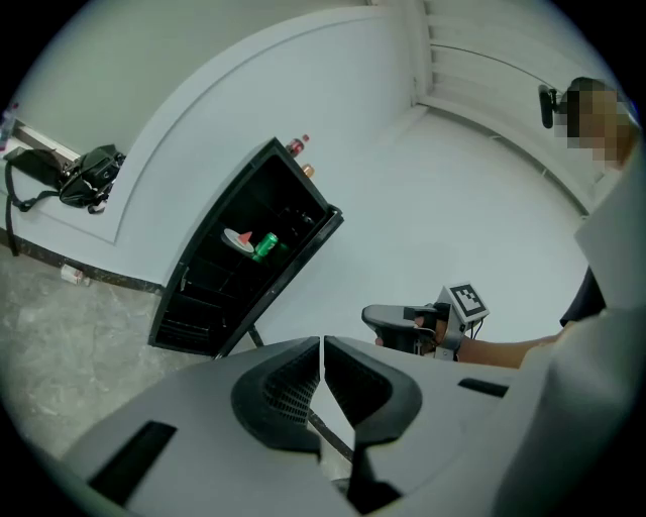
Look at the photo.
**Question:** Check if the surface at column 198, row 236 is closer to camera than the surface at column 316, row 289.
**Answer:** yes

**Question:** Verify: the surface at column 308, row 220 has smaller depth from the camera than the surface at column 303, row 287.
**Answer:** yes

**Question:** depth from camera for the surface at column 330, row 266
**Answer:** Roughly 1015 mm from the viewpoint.

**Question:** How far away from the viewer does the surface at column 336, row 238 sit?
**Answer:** Close to 1029 mm.

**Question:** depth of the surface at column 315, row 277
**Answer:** Maybe 1034 mm.

